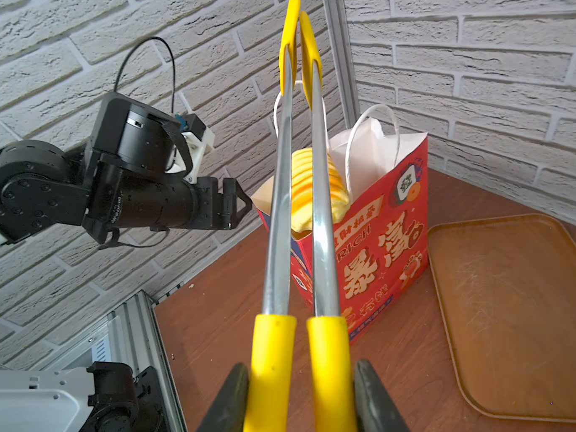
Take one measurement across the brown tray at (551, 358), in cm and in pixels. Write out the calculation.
Actual size ≈ 31.0 cm
Opposite edges: (527, 214), (575, 421)
Apparent size = sqrt((575 - 527)^2 + (421 - 214)^2) = 212 px
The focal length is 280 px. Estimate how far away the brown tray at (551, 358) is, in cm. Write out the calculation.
Distance = focal length * actual size / apparent size = 280 * 31.0 / 212 = 40.9 cm
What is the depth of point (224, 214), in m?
0.398
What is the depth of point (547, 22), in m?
0.405
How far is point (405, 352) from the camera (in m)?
0.436
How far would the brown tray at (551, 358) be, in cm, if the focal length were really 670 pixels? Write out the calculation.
Distance = focal length * actual size / apparent size = 670 * 31.0 / 212 = 98.0 cm
